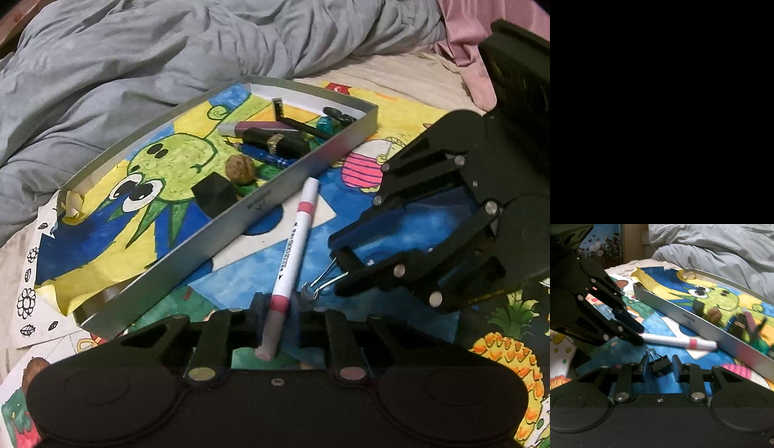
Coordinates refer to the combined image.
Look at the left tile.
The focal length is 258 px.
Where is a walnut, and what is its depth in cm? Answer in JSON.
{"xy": [240, 169], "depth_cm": 23.0}
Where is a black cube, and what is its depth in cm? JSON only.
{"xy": [213, 193], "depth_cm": 21.4}
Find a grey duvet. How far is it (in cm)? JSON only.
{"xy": [172, 51], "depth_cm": 32.1}
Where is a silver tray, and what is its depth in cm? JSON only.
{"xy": [275, 203], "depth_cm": 21.5}
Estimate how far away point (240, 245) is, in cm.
20.4
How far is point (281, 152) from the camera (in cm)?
25.1
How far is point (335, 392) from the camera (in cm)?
5.3
